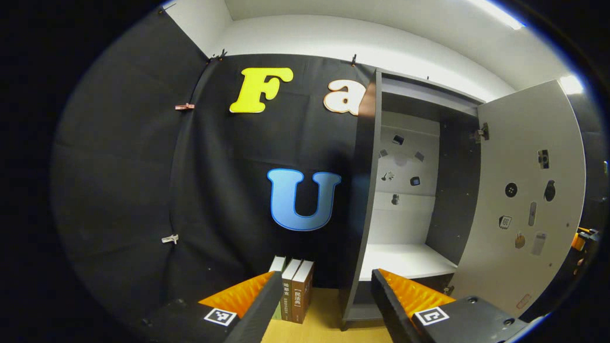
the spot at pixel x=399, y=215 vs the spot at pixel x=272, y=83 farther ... the spot at pixel x=272, y=83
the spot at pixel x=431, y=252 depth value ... 55.2 centimeters
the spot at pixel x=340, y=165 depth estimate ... 84.9 centimeters
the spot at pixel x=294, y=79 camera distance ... 85.3 centimeters
